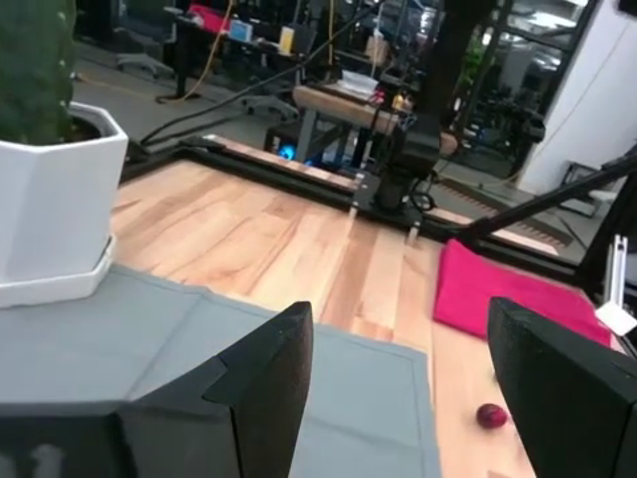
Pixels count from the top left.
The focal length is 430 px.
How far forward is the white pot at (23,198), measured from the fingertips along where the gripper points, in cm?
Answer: 19.1 centimetres more.
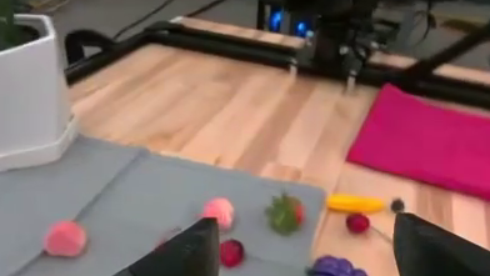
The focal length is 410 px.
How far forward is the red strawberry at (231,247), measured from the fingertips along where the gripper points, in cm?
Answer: 22.2 centimetres more.
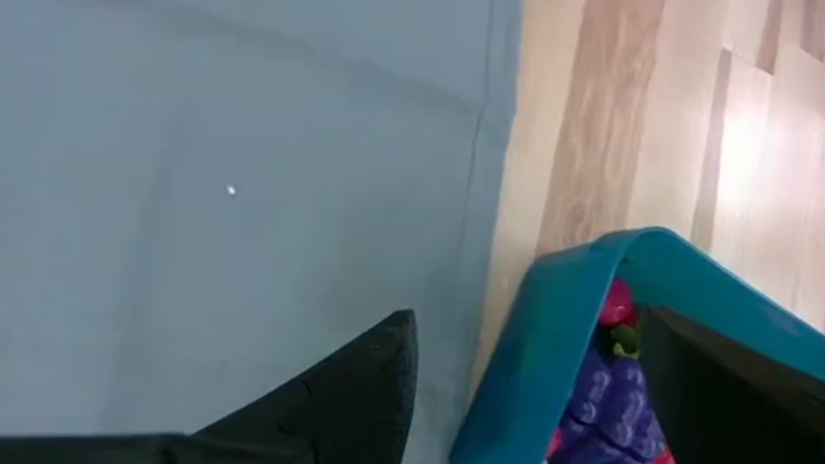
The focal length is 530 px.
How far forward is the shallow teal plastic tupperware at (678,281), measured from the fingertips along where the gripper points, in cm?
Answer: 10.0 centimetres more.
